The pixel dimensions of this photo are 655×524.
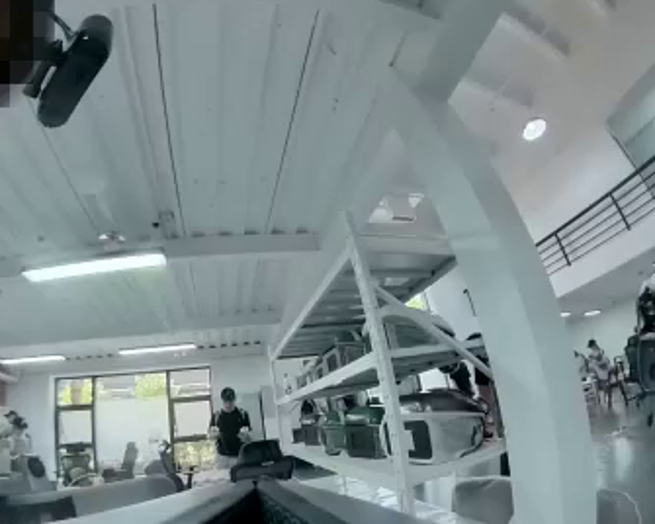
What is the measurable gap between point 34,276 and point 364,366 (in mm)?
2324

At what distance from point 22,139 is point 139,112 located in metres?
0.704

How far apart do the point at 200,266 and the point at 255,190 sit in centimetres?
109.7

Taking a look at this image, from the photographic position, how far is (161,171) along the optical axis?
5.665 feet

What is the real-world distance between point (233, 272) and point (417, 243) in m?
2.207

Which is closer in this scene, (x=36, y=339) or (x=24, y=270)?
(x=24, y=270)

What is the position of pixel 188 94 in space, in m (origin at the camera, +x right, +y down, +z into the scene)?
(-0.672, -0.909, 1.395)

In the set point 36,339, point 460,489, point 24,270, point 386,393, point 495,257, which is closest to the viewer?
point 386,393

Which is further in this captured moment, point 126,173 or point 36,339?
point 36,339

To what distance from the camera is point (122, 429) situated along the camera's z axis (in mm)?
3161

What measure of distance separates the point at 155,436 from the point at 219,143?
13.250ft

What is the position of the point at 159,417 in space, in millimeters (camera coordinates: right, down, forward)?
(-2440, 2248, 3467)

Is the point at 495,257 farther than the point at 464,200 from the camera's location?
No

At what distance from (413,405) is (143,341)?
3.783m

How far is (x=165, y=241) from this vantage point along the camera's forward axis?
2.264 metres

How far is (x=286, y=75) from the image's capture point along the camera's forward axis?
1.491 m

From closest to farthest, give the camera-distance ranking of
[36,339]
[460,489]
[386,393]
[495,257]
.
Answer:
[386,393] → [495,257] → [460,489] → [36,339]

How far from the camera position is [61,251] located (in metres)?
1.875

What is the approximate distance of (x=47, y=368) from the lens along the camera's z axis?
121.32 inches

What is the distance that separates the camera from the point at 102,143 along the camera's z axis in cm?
139.7

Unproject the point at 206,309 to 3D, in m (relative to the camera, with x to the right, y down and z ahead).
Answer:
(-1.562, 0.591, 3.578)

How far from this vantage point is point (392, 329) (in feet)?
3.921

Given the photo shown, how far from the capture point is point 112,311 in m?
2.939
